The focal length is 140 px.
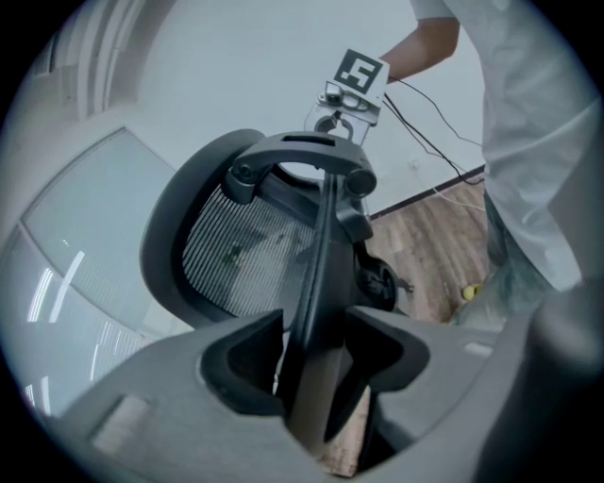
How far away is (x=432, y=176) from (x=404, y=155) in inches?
13.65

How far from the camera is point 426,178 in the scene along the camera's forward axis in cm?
92.2

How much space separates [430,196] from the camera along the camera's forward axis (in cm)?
100.6

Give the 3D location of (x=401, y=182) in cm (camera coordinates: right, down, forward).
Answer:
(76.9, -47.7, 99.6)

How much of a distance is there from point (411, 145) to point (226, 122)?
1.34 meters

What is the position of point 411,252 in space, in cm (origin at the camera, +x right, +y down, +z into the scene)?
(78.0, 8.7, 92.6)

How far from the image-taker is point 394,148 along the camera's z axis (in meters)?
0.81

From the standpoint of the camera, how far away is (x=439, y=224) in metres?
0.86

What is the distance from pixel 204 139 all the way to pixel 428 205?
1.97 m

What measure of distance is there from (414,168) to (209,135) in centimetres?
164.3

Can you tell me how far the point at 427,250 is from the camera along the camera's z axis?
2.794 ft

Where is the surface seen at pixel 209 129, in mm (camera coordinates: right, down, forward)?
(-769, -872, 816)

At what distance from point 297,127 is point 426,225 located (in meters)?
1.20

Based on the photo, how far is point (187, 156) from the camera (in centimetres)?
93.3

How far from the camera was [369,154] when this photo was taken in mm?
885

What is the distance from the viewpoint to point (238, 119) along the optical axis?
77.3 cm

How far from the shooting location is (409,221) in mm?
1061
